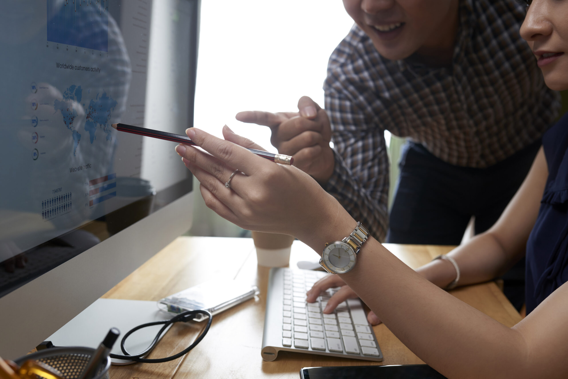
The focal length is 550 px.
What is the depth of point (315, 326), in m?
0.731
